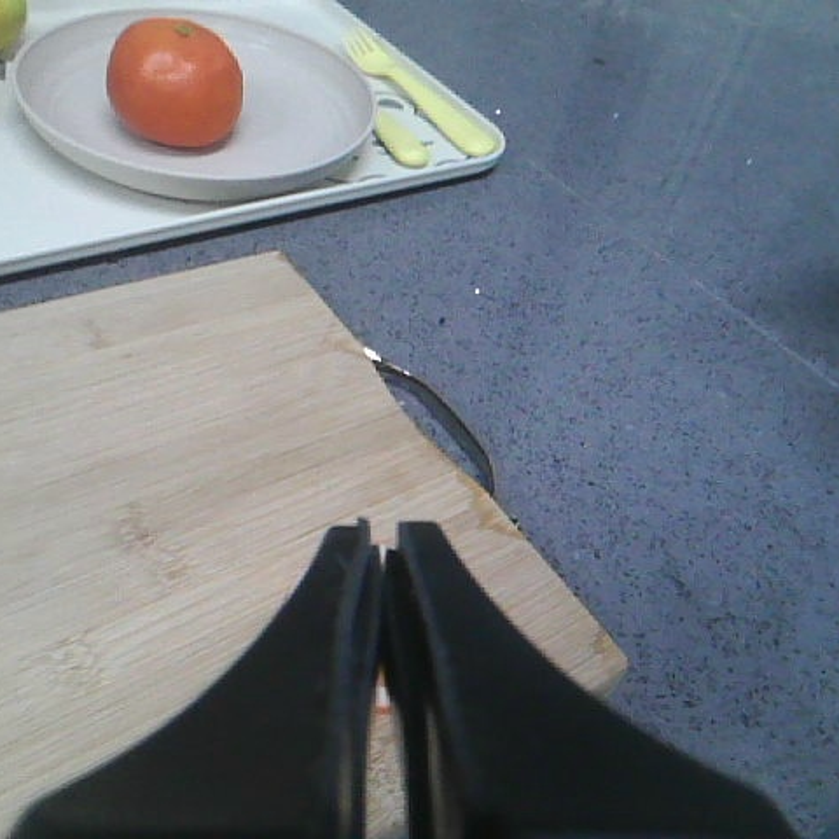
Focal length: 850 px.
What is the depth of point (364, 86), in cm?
52.3
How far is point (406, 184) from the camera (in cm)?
48.7
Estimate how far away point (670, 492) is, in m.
0.354
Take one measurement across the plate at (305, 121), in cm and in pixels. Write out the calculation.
Real span ≈ 19.3 cm
Edges: (14, 88), (371, 122)
Span in pixels = √((371 - 14)² + (122 - 88)²) = 359 px
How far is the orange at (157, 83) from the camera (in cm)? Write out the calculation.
Real span ≈ 6.9 cm
Edges: (107, 83), (242, 83)
Span in pixels = 242 - 107 = 135 px
Depth = focal length · real span / span in pixels = 850 · 6.9 / 135 = 43.4 cm
